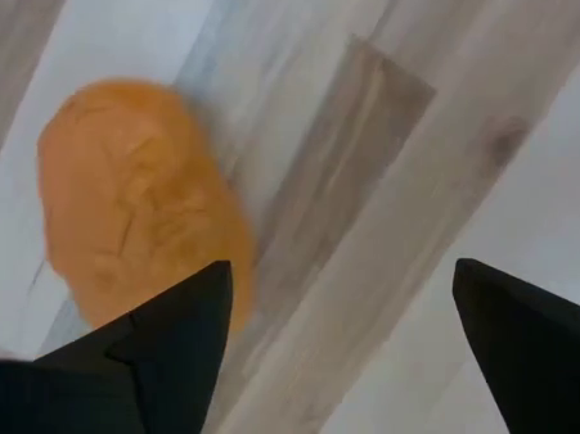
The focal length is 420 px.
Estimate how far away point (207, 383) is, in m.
0.088
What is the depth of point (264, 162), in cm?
16.5
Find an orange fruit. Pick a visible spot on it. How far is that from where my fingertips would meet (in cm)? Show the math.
Where the fingertips would meet: at (343, 279), depth ≈ 11.0 cm
Orange fruit: at (135, 197), depth ≈ 11.3 cm
Forward = object depth - fingertip depth = 11.3 - 11.0 = 0.3 cm
Right of the fingertips ≈ -5.6 cm
Down from the fingertips ≈ -2.2 cm
Straight-line distance = √(forward² + right² + down²) = √(0.3² + (-5.6)² + (-2.2)²) = 6.0 cm
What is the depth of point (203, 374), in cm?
8.5
